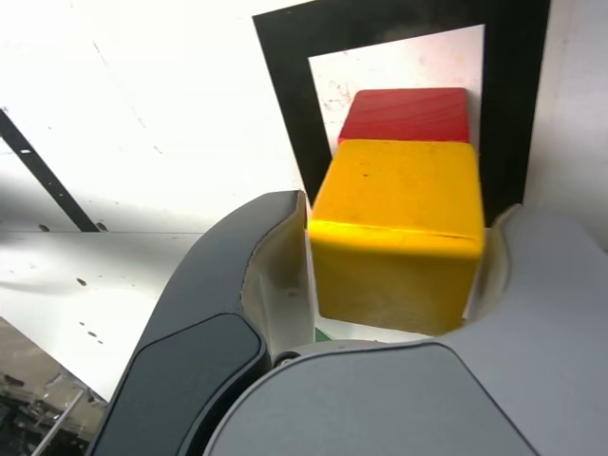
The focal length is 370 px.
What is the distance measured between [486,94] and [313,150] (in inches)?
2.90

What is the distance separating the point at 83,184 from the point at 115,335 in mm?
228

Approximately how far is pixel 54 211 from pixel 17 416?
424.3 centimetres

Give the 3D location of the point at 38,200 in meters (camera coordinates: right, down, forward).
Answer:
(-0.190, -0.020, 0.265)

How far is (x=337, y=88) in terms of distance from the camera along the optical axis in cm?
14.8

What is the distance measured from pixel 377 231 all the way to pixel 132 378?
58 mm

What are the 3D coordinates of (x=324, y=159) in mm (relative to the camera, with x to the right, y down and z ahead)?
(11, -32, 173)

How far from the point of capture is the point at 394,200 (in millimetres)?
91

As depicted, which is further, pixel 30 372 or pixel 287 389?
pixel 30 372

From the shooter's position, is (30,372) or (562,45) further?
(30,372)

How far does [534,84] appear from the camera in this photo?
0.127 m

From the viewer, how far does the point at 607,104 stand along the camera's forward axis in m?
0.125

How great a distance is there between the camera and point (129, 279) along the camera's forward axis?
306 mm

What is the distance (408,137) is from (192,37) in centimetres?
10.0

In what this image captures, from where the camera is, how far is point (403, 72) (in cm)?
13.7

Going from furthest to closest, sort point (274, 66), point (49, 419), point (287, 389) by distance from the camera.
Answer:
1. point (49, 419)
2. point (274, 66)
3. point (287, 389)

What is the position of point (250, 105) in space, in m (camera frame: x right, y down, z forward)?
(-0.023, -0.054, 0.165)

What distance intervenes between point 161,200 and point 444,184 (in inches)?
7.09

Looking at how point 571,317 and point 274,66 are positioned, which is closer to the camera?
point 571,317

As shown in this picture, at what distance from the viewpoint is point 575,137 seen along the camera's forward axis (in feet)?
0.443

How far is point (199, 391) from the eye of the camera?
0.204ft

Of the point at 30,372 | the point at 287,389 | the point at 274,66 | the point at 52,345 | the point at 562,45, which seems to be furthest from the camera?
the point at 30,372

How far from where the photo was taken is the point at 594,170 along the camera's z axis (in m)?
0.141
